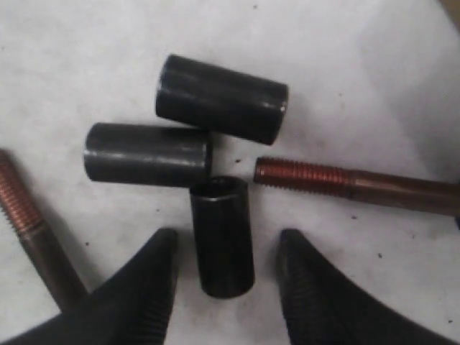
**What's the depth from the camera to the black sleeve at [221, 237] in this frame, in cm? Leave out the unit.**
10.3

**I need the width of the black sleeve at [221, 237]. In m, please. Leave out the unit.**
0.017

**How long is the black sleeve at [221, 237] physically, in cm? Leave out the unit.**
3.8

